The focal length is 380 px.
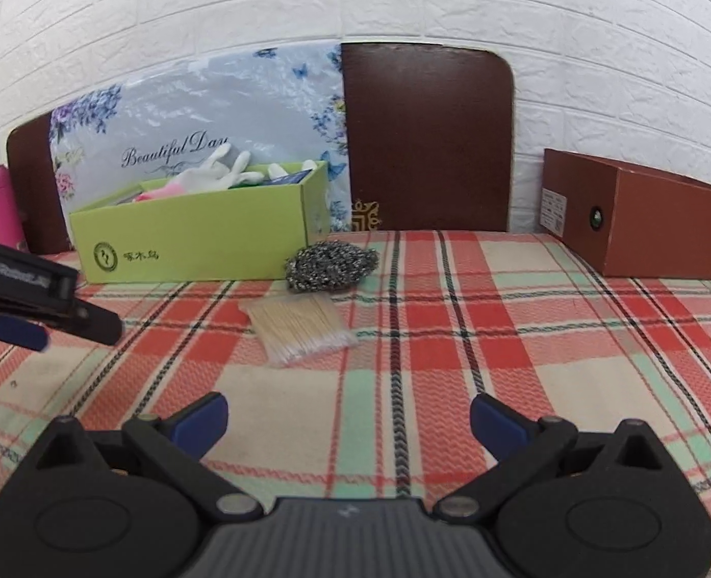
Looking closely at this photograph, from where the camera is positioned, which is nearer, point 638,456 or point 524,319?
point 638,456

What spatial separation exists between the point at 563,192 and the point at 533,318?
8.32 inches

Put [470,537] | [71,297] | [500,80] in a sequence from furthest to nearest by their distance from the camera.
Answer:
[500,80], [71,297], [470,537]

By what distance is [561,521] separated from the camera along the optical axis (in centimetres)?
4.6

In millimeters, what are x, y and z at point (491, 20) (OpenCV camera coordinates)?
(178, -351, 380)

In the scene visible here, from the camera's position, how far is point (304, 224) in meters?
0.326

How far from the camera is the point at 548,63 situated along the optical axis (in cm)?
39.5

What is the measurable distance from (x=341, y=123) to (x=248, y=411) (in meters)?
0.360

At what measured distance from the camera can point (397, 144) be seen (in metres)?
0.441

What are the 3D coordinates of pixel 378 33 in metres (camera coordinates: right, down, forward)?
(0.030, -0.325, 0.402)

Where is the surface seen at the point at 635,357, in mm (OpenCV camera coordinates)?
(206, 48, 219)

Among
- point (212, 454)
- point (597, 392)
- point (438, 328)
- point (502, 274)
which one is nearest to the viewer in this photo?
point (212, 454)

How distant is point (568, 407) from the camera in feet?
0.621

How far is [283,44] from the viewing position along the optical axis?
412 millimetres

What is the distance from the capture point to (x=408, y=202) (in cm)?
47.0

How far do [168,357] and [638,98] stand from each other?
2.187ft

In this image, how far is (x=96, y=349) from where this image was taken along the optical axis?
25.2 centimetres

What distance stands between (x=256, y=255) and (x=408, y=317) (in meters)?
0.150

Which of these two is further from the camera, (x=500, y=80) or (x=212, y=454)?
(x=500, y=80)

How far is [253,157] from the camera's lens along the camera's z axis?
45.4 centimetres

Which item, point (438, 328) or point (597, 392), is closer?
point (597, 392)

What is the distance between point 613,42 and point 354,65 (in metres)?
0.386

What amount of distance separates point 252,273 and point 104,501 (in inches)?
12.27
